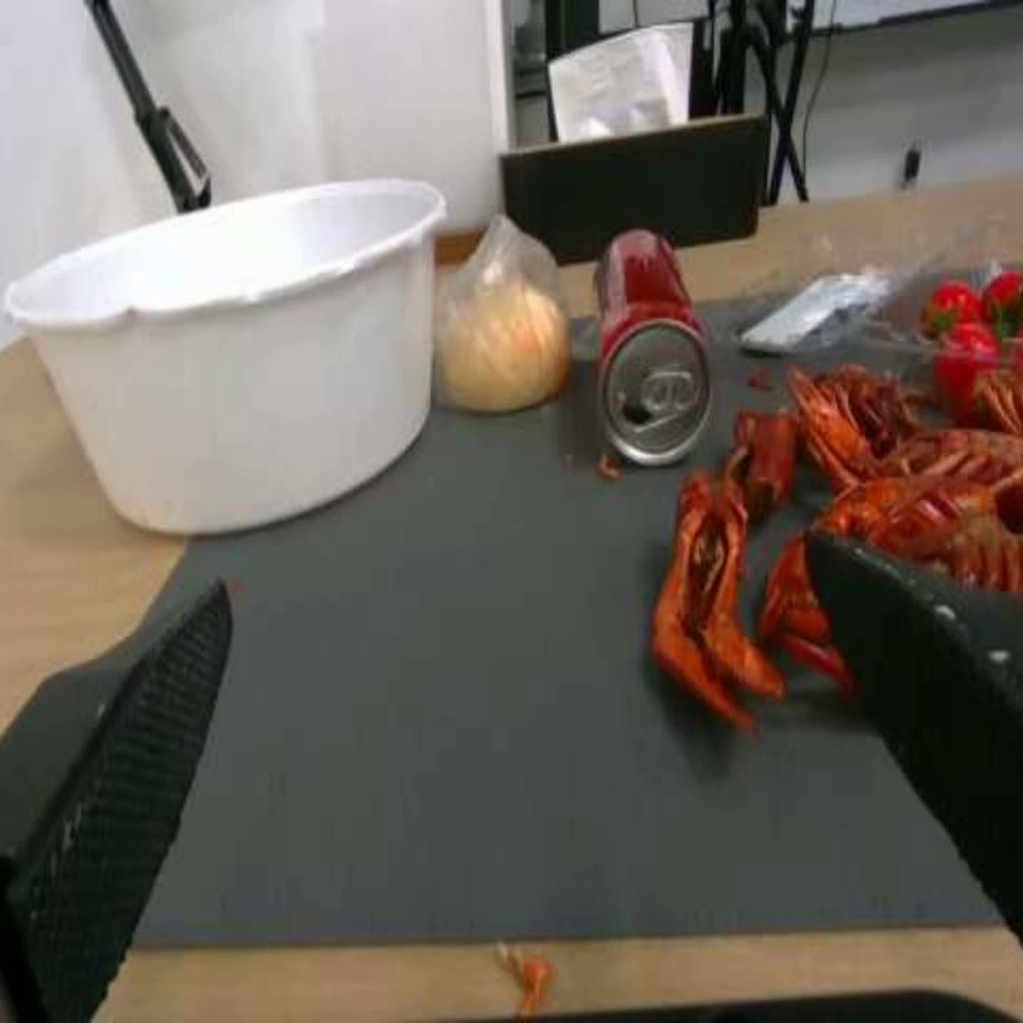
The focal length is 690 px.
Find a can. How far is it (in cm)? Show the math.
Position in the image: (652, 357)
Edges: (599, 349), (706, 345)
Span in pixels = sqrt((706 - 599)^2 + (349 - 345)^2) = 107 px
Real span: about 4.7 cm
Distance from the camera = focal length * real span / span in pixels = 690 * 4.7 / 107 = 30.3 cm
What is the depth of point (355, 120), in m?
0.663
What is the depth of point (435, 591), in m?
0.282
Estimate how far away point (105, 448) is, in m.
0.327
